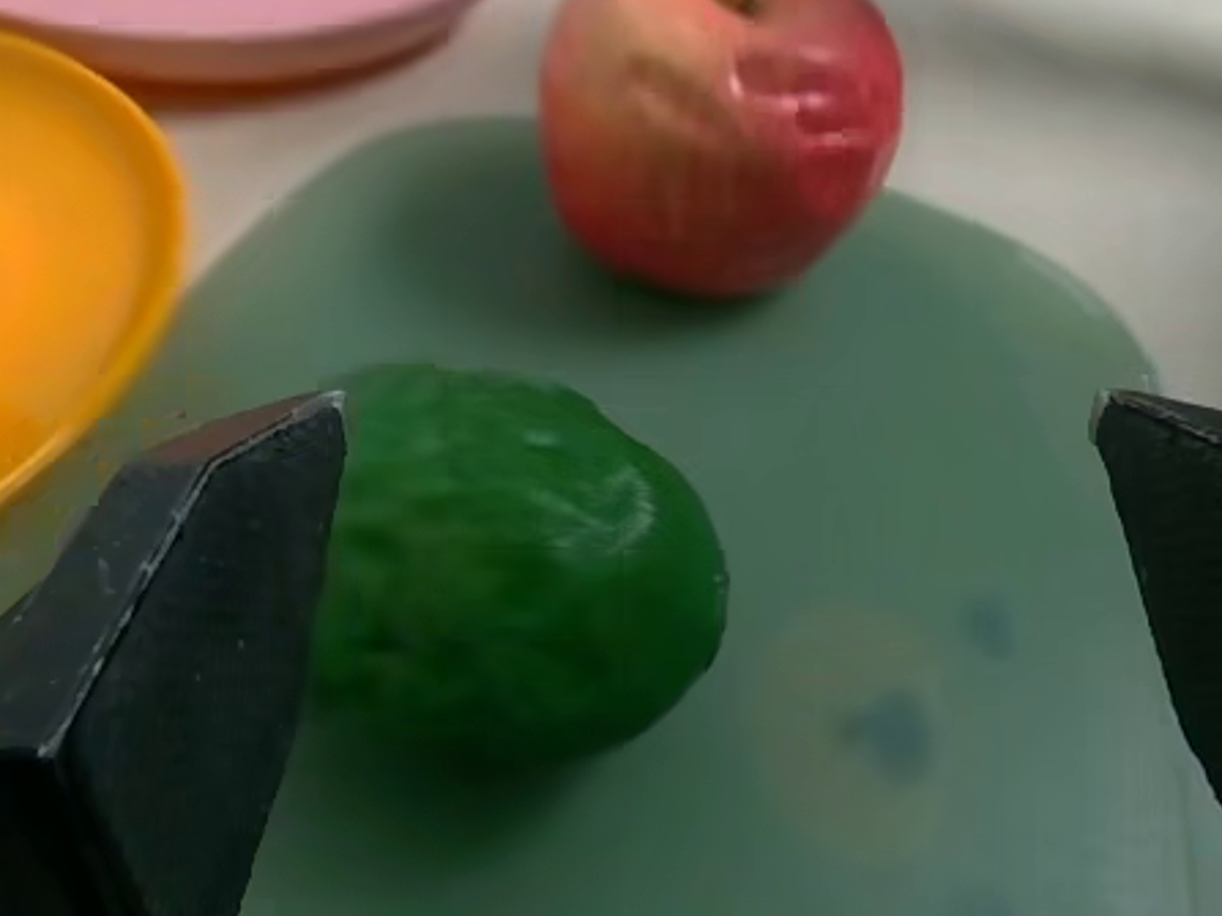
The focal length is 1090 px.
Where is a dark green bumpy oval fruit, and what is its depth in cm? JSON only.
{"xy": [523, 605], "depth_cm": 12.5}
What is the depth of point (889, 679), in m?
0.173
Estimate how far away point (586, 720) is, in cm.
13.0
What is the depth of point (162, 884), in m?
0.063
